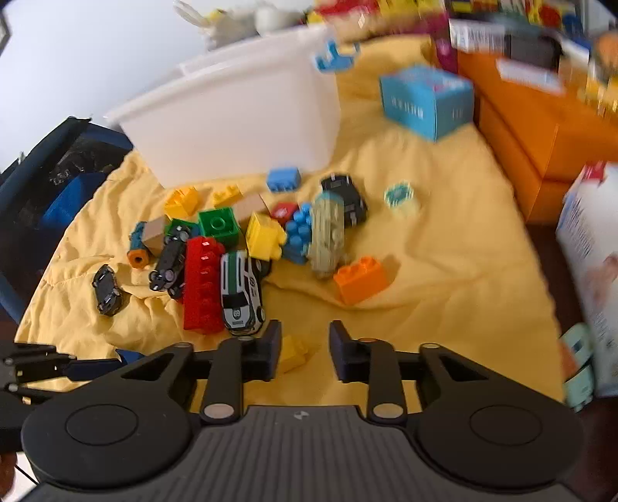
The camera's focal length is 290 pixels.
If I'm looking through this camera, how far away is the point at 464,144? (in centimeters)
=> around 27.3 centimeters
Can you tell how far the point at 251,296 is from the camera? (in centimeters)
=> around 19.8 centimeters
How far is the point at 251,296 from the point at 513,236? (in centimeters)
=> around 20.8 centimeters
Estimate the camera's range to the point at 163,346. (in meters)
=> around 0.205 meters
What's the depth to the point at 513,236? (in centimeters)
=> around 18.5 centimeters
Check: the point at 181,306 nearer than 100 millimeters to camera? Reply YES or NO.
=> NO
